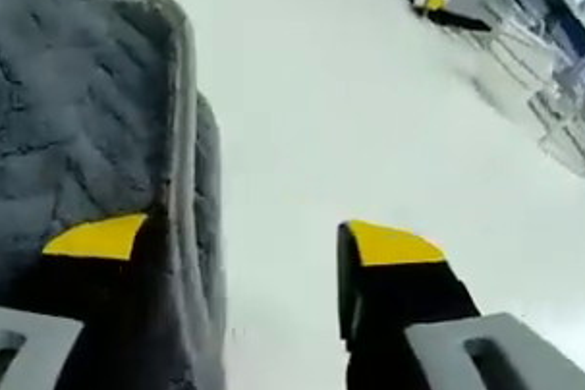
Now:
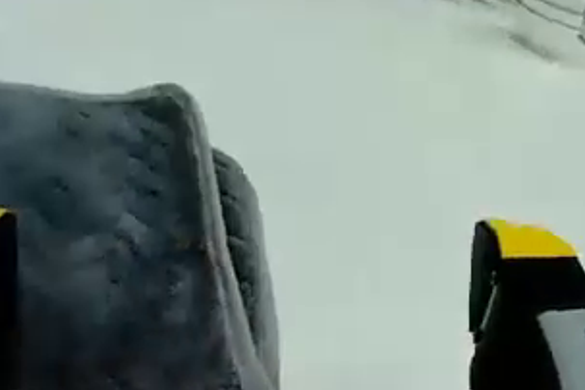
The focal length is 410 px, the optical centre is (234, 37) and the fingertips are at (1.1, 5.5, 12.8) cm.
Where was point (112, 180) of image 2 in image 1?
[72, 89]
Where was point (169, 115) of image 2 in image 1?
[154, 31]
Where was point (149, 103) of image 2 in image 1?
[134, 9]
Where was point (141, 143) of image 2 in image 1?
[115, 54]
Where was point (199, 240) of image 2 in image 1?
[162, 191]
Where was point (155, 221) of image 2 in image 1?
[114, 153]
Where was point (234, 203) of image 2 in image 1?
[203, 150]
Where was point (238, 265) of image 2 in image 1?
[199, 229]
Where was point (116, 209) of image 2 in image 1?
[72, 126]
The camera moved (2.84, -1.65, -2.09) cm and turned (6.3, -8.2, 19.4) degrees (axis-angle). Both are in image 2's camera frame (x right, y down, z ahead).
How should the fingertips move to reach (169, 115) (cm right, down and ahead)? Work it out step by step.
Match in image 1: (154, 31)
Lens distortion: small
Without the rotation = (154, 31) rotated by (-6.3, 8.2, -19.4) degrees = (222, 92)
Parallax in x = 222 - 169 = 53 px
Pixels from centre = 222 - 234 = -12 px
Depth = (focal length * move right - pixels from centre * move ahead) / parallax = (410 * 2.84 - (-12) * (-2.09)) / 53 = (1164.4 - 25.08) / 53 = 1139.32 / 53 = 21.5 cm
Right of the camera = (x - centre x) * depth / focal length = (169 - 234) * 21.5 / 410 = -3.4 cm
Down from the camera = (y - centre y) * depth / focal length = (115 - 37) * 21.5 / 410 = 4.1 cm
From the fingertips = (right, down, depth) - fingertips = (-3.4, 4.1, 21.5) - (1.1, 5.5, 12.8) = (-4.5, -1.4, 8.7) cm
Would closing now pinch that exact spot? no
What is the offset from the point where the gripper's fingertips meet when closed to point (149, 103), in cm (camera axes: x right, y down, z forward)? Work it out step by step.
Match in image 1: (134, 9)
Lens distortion: small
Without the rotation = (134, 9) rotated by (-6.3, 8.2, -19.4) degrees = (197, 78)
Parallax in x = 197 - 149 = 48 px
Pixels from centre = 197 - 234 = -37 px
Depth = (focal length * move right - pixels from centre * move ahead) / parallax = (410 * 2.84 - (-37) * (-2.09)) / 48 = (1164.4 - 77.33) / 48 = 1087.07 / 48 = 22.6 cm
Right of the camera: about -4.8 cm
Down from the camera: about 3.7 cm
From the fingertips = (right, down, depth) - fingertips = (-4.8, 3.7, 22.6) - (1.1, 5.5, 12.8) = (-5.9, -1.8, 9.8) cm
Would closing now pinch that exact spot? no
